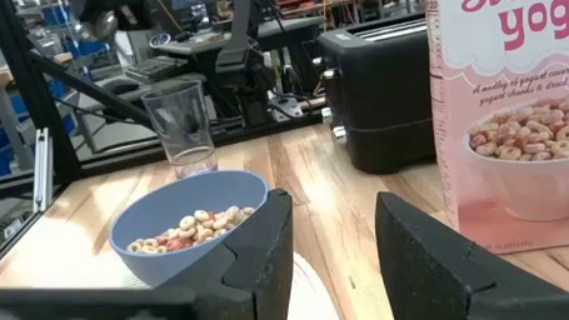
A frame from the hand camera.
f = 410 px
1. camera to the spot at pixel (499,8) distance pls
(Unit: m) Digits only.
0.252
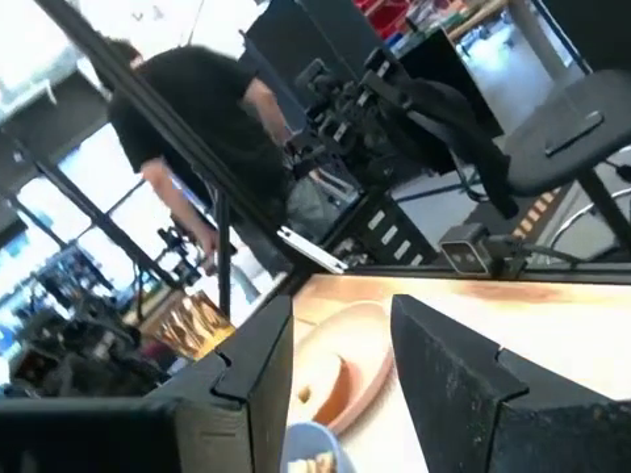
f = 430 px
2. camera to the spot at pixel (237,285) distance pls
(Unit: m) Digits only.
0.803
